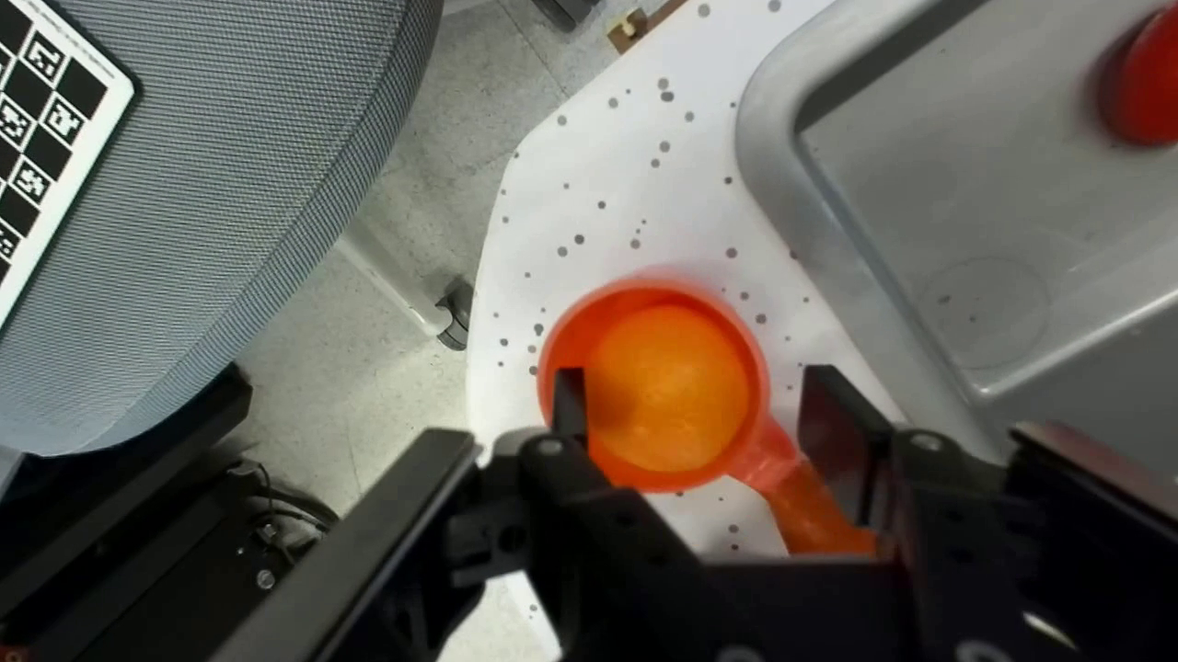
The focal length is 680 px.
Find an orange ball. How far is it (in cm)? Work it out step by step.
Pixel: (668, 396)
Opposite edges: (594, 350), (738, 429)
Size in pixels = √((738 − 594)² + (429 − 350)²) = 164 px
Actual size ≈ 4.4 cm
Depth = focal length × actual size / size in pixels = 680 × 4.4 / 164 = 18.2 cm
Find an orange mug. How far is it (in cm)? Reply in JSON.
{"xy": [758, 458], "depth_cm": 18.6}
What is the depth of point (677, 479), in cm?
18.0
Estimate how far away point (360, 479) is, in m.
0.940
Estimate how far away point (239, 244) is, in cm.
32.7
